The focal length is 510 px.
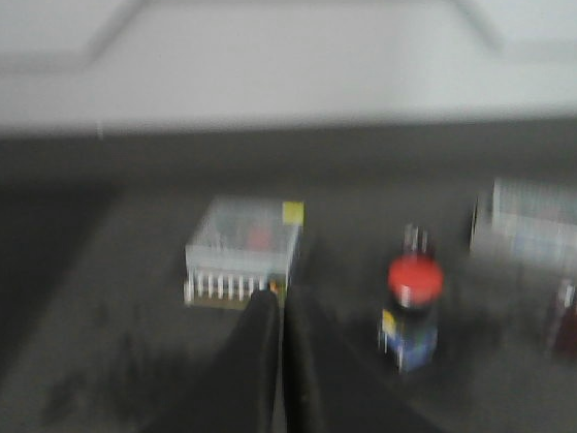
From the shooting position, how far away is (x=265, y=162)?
0.755 m

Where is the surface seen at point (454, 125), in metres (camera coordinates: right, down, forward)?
(0.297, -0.163, 0.913)

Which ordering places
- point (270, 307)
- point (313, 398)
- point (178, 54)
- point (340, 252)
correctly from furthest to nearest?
point (178, 54) → point (340, 252) → point (270, 307) → point (313, 398)

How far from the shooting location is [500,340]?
433 mm

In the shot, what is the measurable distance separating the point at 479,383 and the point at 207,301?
0.771 ft

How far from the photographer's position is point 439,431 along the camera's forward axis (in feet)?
0.223

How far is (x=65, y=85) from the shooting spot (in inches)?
33.69

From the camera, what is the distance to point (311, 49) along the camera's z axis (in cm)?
88.1

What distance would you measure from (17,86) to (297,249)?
62.0 centimetres

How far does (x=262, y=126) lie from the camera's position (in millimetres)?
899

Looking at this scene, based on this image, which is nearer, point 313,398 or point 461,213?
point 313,398

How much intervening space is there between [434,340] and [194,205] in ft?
1.117

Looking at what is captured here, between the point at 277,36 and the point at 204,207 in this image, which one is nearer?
the point at 204,207

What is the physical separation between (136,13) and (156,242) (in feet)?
1.460

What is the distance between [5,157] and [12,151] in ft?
0.081

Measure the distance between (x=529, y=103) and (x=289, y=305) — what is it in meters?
1.038

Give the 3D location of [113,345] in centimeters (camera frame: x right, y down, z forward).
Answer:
(-14.4, 10.5, 42.2)

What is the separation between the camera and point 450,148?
812 millimetres

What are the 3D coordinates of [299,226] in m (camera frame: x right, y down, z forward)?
(0.012, 0.010, 0.516)

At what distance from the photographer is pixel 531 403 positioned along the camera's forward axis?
37.8 cm

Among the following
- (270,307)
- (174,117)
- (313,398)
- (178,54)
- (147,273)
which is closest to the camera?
(313,398)

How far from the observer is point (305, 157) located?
77.2 cm

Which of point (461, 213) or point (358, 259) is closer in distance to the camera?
point (358, 259)
